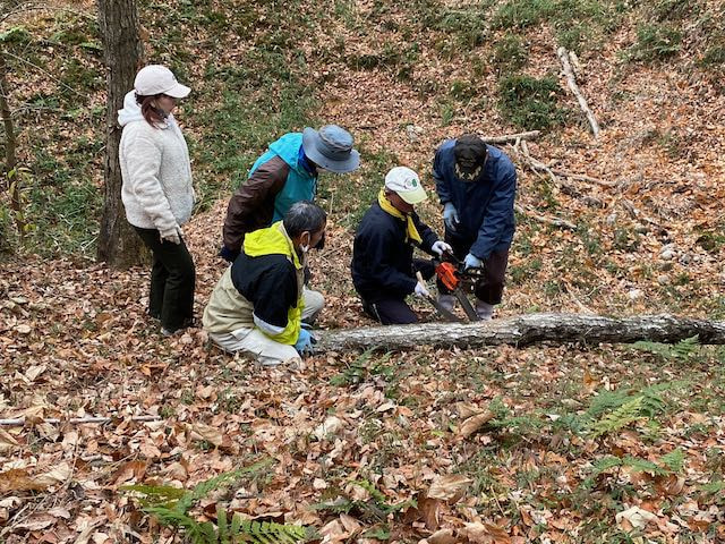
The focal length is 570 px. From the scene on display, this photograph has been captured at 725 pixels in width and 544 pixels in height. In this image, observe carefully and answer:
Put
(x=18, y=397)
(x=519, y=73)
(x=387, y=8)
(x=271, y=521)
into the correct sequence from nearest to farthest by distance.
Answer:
(x=271, y=521), (x=18, y=397), (x=519, y=73), (x=387, y=8)

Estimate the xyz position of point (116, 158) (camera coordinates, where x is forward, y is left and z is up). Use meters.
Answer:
(6.47, 2.78, 1.28)

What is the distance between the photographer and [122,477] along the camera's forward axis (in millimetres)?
3322

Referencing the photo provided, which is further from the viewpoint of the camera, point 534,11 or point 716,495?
point 534,11

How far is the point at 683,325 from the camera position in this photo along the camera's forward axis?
6258 mm

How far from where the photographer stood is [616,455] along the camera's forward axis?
3699 millimetres

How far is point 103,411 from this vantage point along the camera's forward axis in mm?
4148

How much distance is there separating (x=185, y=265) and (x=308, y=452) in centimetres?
244

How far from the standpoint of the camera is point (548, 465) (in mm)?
3623

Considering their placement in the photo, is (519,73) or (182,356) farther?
(519,73)

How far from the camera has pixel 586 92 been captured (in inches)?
506

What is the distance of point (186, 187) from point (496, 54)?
10866mm

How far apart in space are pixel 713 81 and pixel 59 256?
1228 cm

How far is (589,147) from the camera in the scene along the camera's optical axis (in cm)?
1167

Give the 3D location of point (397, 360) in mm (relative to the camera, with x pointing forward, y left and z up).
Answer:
(5324, -320, -825)

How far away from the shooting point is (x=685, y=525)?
122 inches

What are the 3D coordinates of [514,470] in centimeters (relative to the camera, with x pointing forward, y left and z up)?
(358, -95, -124)

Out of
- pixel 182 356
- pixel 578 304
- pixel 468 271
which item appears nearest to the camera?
pixel 182 356

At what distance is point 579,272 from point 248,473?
682 cm

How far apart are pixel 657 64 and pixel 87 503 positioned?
45.1 feet

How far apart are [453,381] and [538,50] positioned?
11.6 m

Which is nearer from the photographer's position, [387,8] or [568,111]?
[568,111]

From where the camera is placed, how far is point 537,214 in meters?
10.1
